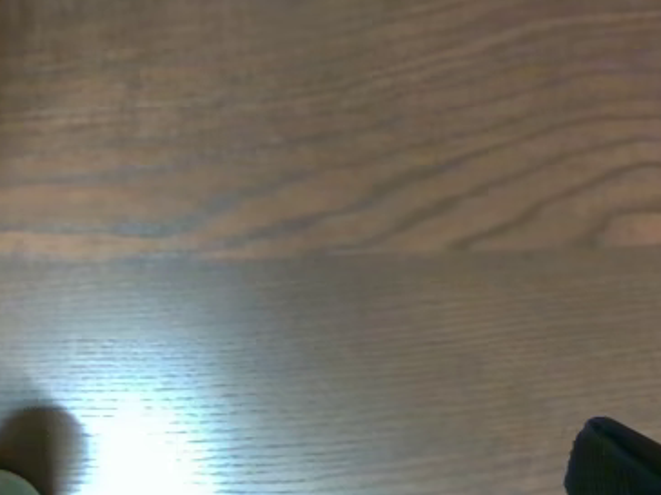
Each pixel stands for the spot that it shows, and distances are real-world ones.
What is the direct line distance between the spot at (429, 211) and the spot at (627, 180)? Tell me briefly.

Approximately 10.7 cm.

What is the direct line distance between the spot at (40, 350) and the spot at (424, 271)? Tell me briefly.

Approximately 22.8 cm.

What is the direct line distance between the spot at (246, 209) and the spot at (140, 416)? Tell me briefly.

Approximately 13.8 cm.

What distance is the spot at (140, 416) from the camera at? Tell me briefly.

Roughly 33.7 cm from the viewpoint.

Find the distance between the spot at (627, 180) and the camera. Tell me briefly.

Looks like 34.2 cm.

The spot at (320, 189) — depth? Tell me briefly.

Depth: 33.1 cm.

